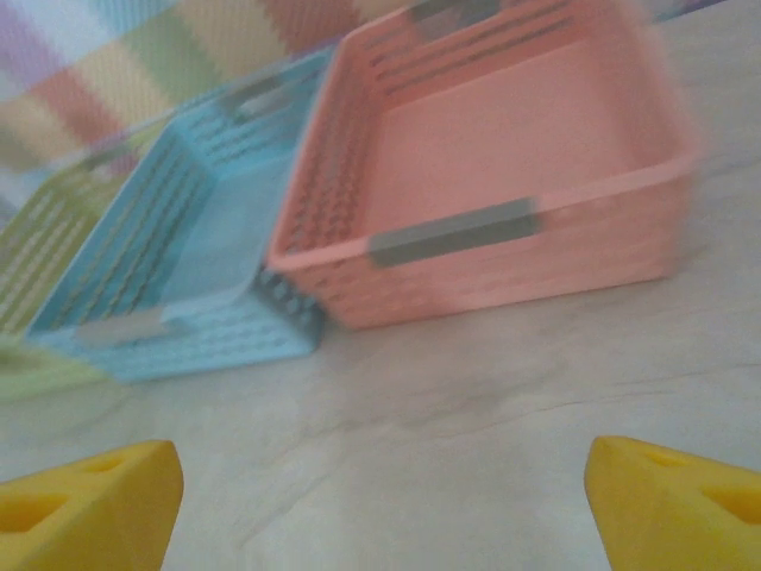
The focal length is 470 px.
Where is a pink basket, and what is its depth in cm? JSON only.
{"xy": [501, 151], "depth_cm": 35.6}
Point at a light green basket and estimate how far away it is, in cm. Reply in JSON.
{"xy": [43, 237], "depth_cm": 56.1}
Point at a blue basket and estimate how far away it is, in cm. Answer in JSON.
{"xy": [168, 292], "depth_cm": 44.2}
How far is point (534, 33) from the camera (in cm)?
40.2
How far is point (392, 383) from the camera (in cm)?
27.5
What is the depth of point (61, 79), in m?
0.56
